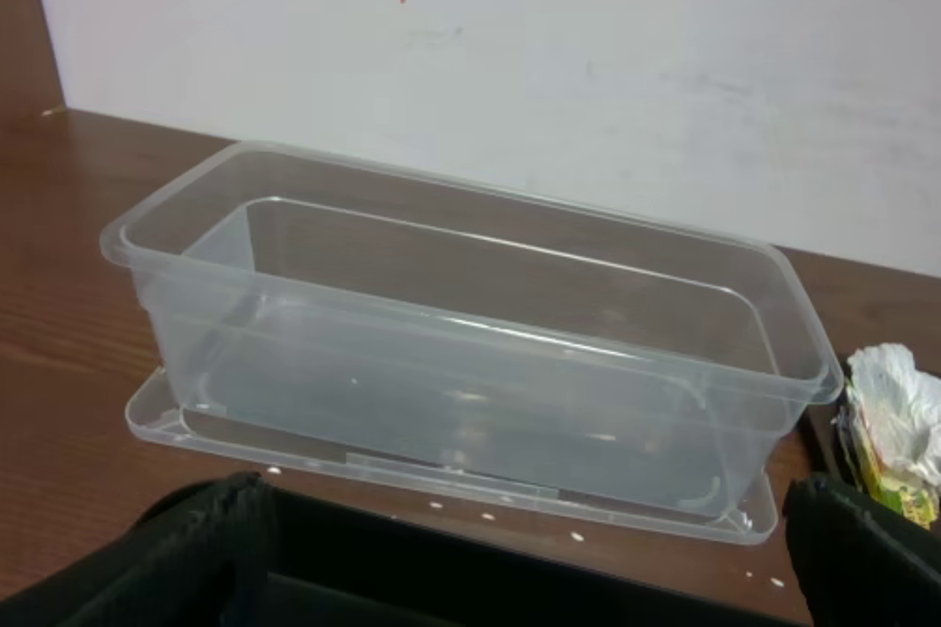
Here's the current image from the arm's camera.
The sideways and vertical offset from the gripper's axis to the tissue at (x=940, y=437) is 23.1 centimetres right and 15.0 centimetres down.
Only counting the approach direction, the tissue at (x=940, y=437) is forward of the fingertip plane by 19.8 centimetres.
